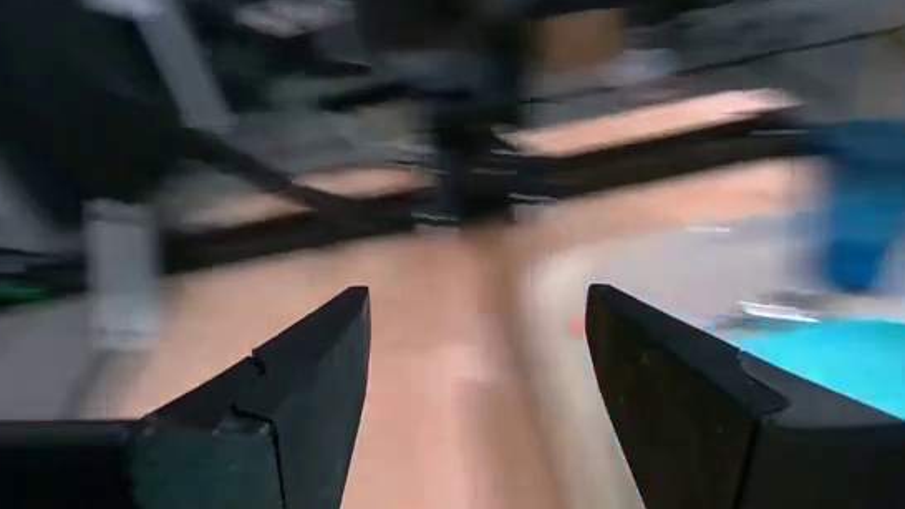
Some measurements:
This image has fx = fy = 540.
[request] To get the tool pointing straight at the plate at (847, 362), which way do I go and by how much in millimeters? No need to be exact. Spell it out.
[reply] two hundred fifty-two millimetres to the right, then one hundred fifty-three millimetres down
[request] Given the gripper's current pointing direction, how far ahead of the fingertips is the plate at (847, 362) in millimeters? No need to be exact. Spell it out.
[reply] one hundred ninety millimetres
